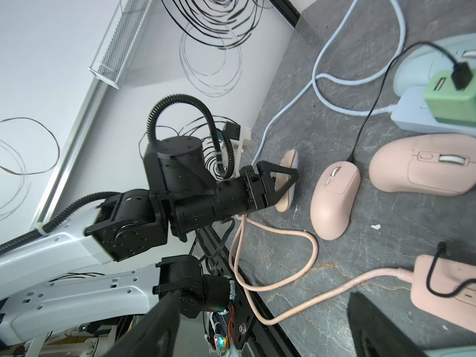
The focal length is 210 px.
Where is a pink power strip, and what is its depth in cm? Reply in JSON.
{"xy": [464, 310], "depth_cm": 15.9}
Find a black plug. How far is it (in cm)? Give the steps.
Location: (461, 75)
Edges: (456, 63), (466, 86)
Apparent size = sqrt((466 - 456)^2 + (86 - 63)^2) = 25 px
Real size ≈ 2.0 cm
Depth = focal length * real size / apparent size = 210 * 2.0 / 25 = 16.8 cm
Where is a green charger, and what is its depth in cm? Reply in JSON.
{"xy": [455, 107], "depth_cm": 17.8}
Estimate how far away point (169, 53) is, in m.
0.580
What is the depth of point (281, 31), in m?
0.717
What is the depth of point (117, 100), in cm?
54.2
